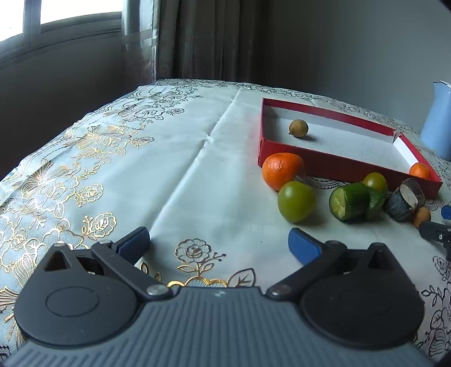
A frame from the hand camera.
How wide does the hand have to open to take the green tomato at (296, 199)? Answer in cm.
3 cm.
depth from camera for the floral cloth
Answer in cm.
25 cm.
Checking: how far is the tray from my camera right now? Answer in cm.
30 cm.
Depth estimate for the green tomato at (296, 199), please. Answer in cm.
16 cm.
